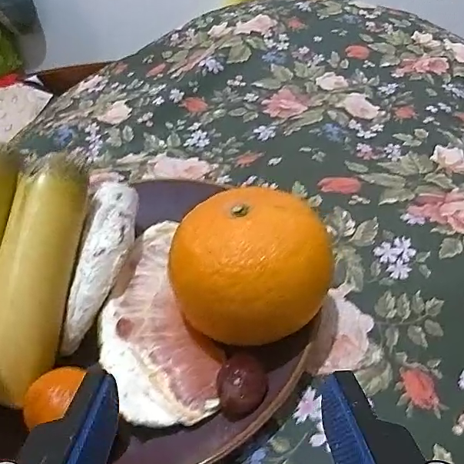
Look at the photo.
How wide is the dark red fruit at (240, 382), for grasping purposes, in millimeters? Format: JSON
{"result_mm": 21}
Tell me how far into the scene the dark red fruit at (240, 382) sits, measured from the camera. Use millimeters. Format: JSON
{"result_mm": 175}
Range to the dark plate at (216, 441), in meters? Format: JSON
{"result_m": 0.165}
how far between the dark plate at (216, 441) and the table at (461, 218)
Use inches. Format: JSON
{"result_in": 7.5}
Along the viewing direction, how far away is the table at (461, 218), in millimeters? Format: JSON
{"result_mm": 250}
